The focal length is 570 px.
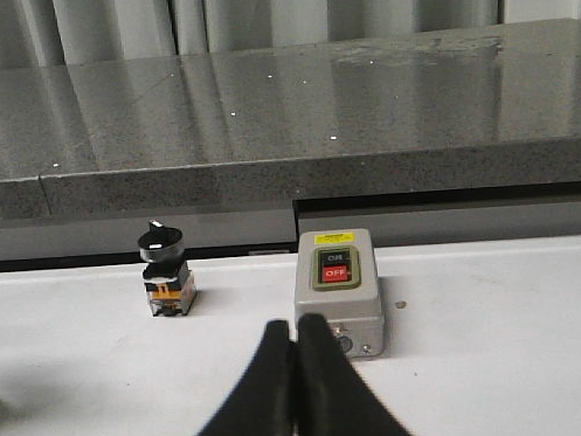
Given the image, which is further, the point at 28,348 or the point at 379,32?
the point at 379,32

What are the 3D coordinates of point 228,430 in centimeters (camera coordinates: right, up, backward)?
(-0.8, -2.7, -7.5)

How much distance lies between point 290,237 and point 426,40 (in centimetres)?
55.6

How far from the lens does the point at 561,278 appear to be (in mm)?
455

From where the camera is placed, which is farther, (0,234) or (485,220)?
(0,234)

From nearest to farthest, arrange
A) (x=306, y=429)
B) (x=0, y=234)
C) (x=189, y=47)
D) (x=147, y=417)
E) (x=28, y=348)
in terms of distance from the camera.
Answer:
(x=306, y=429) → (x=147, y=417) → (x=28, y=348) → (x=0, y=234) → (x=189, y=47)

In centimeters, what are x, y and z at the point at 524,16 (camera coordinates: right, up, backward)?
(41.1, 35.4, -101.1)

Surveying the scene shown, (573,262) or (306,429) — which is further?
(573,262)

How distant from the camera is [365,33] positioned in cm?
108.6

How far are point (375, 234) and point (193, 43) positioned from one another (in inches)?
26.41

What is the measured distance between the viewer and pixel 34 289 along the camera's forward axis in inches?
20.69

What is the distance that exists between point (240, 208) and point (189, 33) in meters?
0.633

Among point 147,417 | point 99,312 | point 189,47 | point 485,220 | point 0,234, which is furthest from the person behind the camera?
point 189,47

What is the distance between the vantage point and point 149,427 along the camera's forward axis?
0.360 m

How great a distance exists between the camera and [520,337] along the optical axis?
15.65 inches

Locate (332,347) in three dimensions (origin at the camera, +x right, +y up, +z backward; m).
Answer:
(0.007, -0.022, -0.098)

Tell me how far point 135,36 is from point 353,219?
2.351ft

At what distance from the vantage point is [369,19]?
1.075 metres

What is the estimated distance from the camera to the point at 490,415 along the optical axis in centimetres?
33.9

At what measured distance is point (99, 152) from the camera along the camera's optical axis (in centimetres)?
56.2

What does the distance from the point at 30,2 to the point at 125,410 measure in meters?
0.911

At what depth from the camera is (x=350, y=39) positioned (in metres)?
1.079

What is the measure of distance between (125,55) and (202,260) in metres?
0.677
